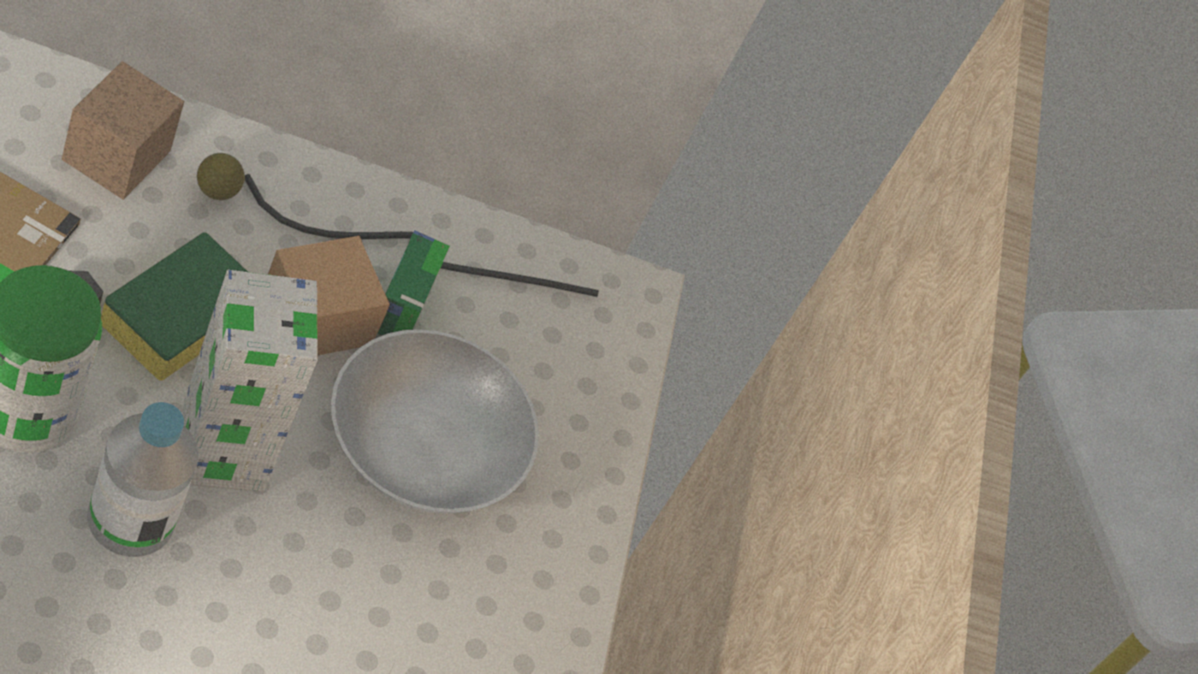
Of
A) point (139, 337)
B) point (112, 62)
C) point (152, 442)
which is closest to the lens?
point (152, 442)

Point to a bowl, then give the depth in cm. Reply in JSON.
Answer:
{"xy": [434, 421], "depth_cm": 190.4}

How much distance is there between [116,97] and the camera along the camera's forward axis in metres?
1.905

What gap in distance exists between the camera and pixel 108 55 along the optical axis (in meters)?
2.450

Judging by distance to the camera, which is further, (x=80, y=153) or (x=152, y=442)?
(x=80, y=153)

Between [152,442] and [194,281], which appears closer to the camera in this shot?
[152,442]

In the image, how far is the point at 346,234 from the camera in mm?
1980

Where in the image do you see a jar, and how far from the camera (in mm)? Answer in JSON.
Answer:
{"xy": [44, 355], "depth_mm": 1669}

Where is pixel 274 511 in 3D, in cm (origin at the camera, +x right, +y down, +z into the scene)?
(-25.2, 13.6, 181.4)

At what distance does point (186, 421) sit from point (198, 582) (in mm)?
130

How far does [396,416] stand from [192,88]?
2.327ft

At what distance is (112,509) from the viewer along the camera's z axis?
1709 mm

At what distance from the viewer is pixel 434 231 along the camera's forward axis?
2.021 metres

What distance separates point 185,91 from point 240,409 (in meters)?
0.833

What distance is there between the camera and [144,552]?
1753 mm

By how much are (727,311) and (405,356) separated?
132.5cm

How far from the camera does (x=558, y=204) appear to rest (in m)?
2.508

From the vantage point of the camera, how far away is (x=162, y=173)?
196.3 cm

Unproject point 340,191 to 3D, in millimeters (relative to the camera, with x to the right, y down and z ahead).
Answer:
(-222, -125, 2012)
